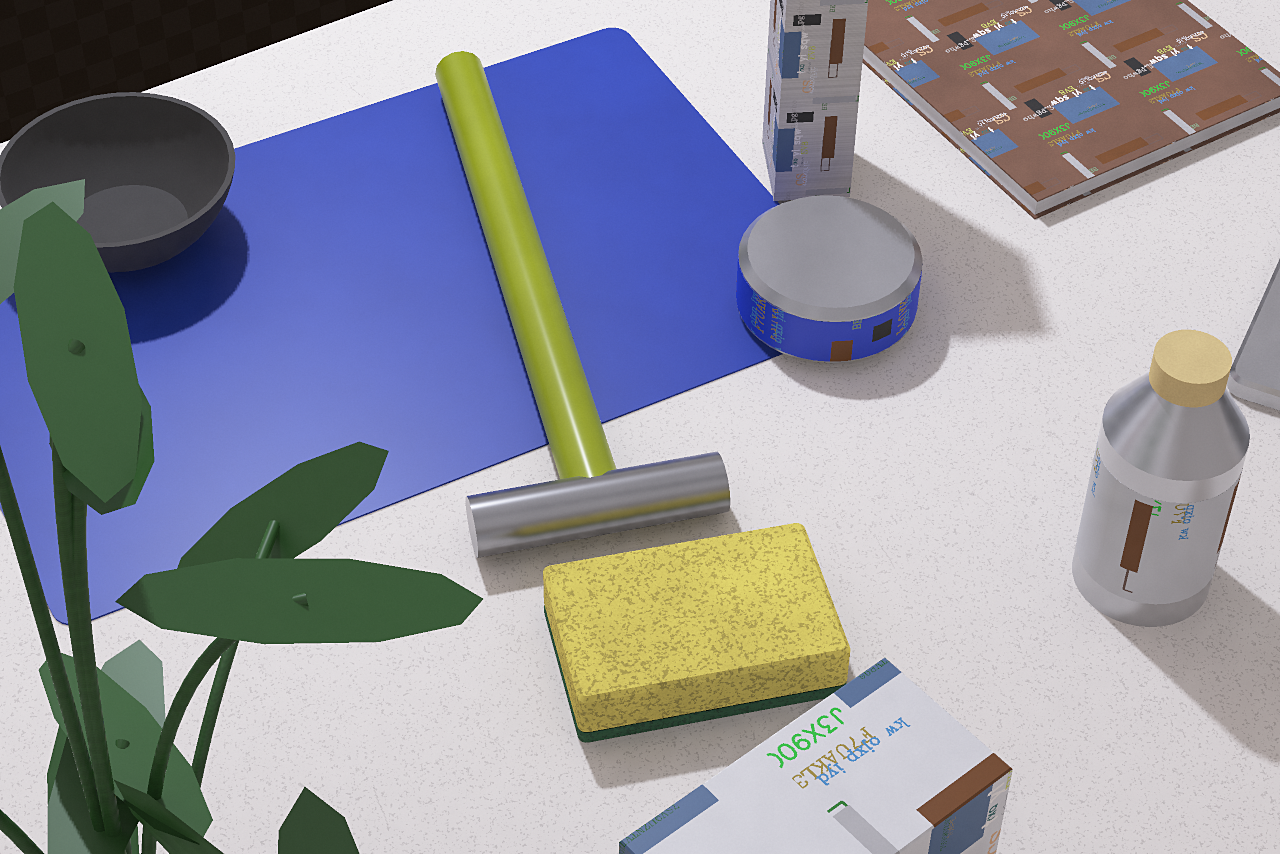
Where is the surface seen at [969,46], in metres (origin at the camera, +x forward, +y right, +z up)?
(1.280, 0.171, 0.198)

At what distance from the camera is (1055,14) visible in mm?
1299

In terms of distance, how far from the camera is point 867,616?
3.382ft

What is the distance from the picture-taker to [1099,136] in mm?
1230

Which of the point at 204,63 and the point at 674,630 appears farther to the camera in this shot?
the point at 204,63

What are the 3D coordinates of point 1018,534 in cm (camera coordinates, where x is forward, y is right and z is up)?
(106.3, 16.3, -4.6)

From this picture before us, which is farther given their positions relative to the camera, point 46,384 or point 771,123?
point 771,123

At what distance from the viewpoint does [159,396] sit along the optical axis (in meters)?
1.114

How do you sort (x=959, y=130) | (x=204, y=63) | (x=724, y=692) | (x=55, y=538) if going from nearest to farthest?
1. (x=724, y=692)
2. (x=55, y=538)
3. (x=959, y=130)
4. (x=204, y=63)

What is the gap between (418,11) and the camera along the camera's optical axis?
131.7cm

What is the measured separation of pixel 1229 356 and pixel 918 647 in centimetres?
17.6

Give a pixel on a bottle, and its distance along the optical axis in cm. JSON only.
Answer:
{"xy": [1162, 485], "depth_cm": 96.7}

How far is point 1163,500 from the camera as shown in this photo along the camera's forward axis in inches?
38.29

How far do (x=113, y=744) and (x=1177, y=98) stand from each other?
2.476 feet

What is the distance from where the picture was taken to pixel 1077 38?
128.5 cm

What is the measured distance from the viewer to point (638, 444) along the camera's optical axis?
43.23 inches

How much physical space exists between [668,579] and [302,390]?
0.703 feet

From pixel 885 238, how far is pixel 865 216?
0.017 meters

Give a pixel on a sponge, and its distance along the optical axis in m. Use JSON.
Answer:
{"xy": [694, 631], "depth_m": 0.987}
